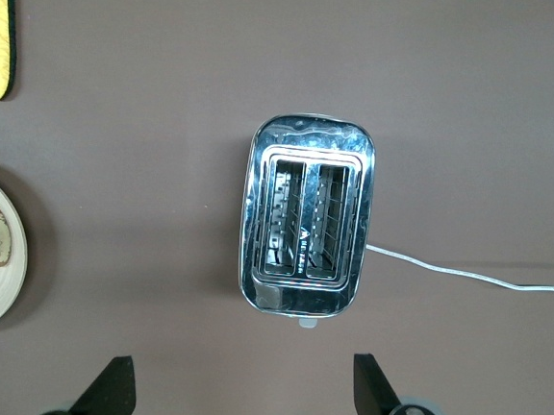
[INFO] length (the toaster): 24.6 cm
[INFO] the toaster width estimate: 15.4 cm
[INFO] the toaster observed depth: 44.8 cm
